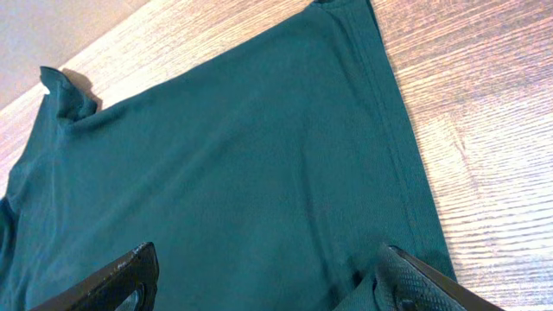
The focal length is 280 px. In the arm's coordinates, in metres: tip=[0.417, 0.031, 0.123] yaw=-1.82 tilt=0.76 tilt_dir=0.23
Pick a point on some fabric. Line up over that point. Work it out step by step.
Fabric: at (224, 155)
Spot straight below the gripper: (343, 236)
Gap right in the image: about -0.112 m
Gap up in the image: about 0.073 m
Image right, in the arm's axes = (cos(yaw), sin(yaw)) = (cos(-1.82), sin(-1.82)) = (-0.247, -0.969)
Image up, in the arm's axes = (-sin(yaw), cos(yaw)) = (0.969, -0.247)
Move = gap right * image right + gap up * image up = -0.112 * (-0.247, -0.969) + 0.073 * (0.969, -0.247) = (0.098, 0.090) m
New position = tip + move = (0.417, 0.031) + (0.098, 0.090) = (0.515, 0.121) m
Length of the move = sqrt(0.098^2 + 0.090^2) = 0.133 m
Lined up already (within 0.02 m)? 0.133 >= 0.02, so no
